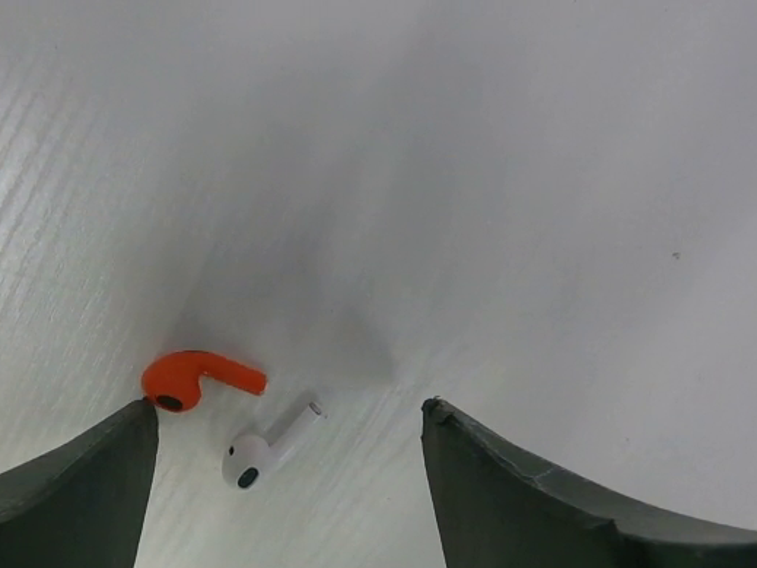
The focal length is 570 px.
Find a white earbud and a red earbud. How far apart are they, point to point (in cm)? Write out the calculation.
White earbud: pixel (253, 460), depth ≈ 15.1 cm
Red earbud: pixel (171, 380), depth ≈ 14.5 cm
Gap across the image ≈ 3.0 cm
Depth gap = 15.1 − 14.5 = 0.6 cm
Total distance = √(gap across the image² + depth gap²) = √(3.0² + 0.6²) = 3.1 cm
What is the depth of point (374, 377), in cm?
16.1
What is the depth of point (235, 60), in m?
0.13
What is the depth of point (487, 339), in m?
0.16
